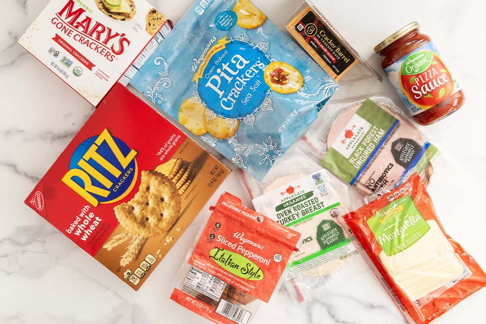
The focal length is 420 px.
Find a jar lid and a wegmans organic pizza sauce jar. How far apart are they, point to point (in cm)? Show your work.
Jar lid: pixel (396, 36), depth ≈ 54.9 cm
Wegmans organic pizza sauce jar: pixel (419, 75), depth ≈ 55.2 cm
Difference across the image ≈ 5.9 cm
Depth difference = 55.2 - 54.9 = 0.3 cm
Total distance = √(difference across the image² + depth difference²) = √(5.9² + 0.3²) = 5.9 cm
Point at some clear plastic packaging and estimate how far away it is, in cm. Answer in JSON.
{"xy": [307, 217], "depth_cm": 62.6}
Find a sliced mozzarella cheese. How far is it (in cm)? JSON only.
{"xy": [424, 263], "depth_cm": 59.5}
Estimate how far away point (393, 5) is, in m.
0.616
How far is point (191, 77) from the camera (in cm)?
58.5
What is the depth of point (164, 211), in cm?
58.7
